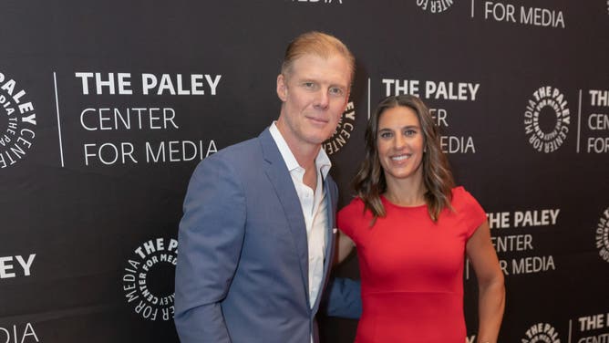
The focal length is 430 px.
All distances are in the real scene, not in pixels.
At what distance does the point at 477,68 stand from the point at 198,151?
4.88 ft

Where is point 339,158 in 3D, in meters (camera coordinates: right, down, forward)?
(0.17, -0.06, 2.05)

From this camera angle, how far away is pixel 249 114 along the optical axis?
6.09 feet

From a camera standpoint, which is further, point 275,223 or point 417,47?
point 417,47

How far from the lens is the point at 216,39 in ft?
5.86

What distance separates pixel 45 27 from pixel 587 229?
293 centimetres

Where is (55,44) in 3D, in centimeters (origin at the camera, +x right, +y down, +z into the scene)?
(-92, -47, 159)

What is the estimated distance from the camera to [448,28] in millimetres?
2174

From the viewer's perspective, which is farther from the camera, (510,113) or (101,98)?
(510,113)

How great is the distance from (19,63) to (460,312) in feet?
6.07

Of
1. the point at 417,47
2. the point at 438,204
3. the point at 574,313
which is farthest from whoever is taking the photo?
the point at 574,313

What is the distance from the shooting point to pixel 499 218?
2361 millimetres

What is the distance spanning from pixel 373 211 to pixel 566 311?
174 centimetres

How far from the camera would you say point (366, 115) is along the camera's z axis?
2.07 meters

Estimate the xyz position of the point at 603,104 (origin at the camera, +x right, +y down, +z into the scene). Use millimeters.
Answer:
(1755, -393, 2523)

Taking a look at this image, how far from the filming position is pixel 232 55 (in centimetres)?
181

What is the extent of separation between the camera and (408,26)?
2.10 m

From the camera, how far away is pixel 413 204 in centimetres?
164

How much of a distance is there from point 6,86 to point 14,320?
875 mm

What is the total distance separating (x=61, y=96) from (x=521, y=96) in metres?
2.22

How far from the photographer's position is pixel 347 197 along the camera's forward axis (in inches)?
82.6

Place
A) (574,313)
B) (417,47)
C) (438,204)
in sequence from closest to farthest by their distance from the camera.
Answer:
(438,204) → (417,47) → (574,313)
